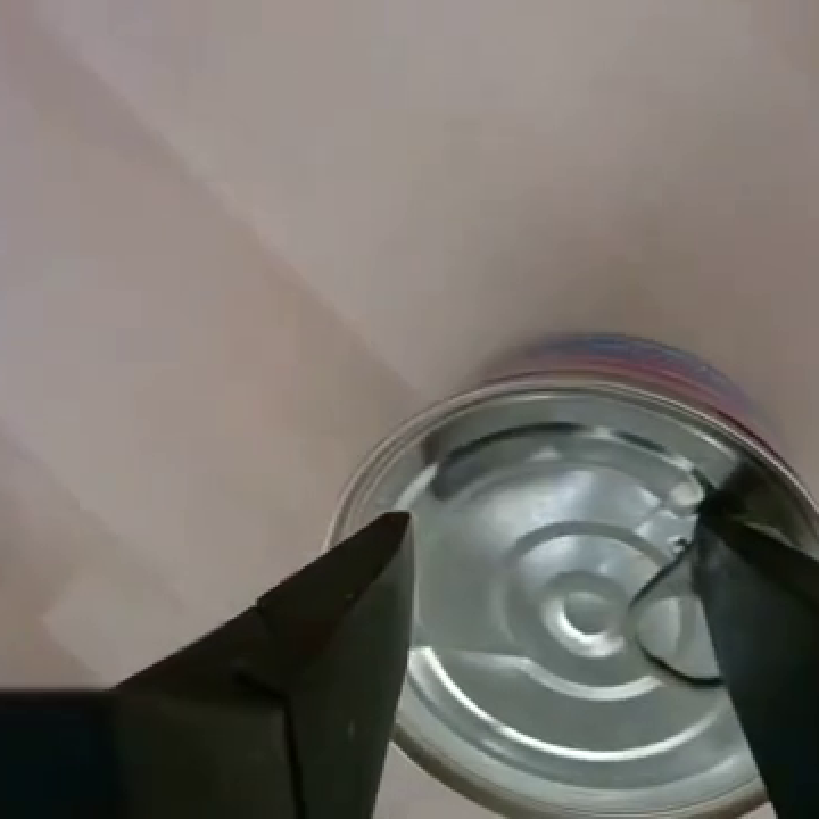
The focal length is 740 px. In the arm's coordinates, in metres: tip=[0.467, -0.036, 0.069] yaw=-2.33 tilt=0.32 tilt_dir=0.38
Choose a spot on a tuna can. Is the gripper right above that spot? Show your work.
Tuna can: at (553, 469)
Spot straight below the gripper: (565, 524)
Gap right in the picture: about -0.002 m
Gap up in the picture: about 0.009 m
Picture right, in the arm's axes = (cos(yaw), sin(yaw)) = (cos(-2.33), sin(-2.33)) = (-0.688, -0.725)
Picture up, in the arm's axes = (-sin(yaw), cos(yaw)) = (0.725, -0.688)
Move = gap right * picture right + gap up * picture up = -0.002 * (-0.688, -0.725) + 0.009 * (0.725, -0.688) = (0.008, -0.005) m
Goal = tip + move = (0.467, -0.036) + (0.008, -0.005) = (0.475, -0.041) m
Distance to move = sqrt(0.008^2 + (-0.005)^2) = 0.009 m
Lined up (within 0.02 m)? 0.009 < 0.02, so yes
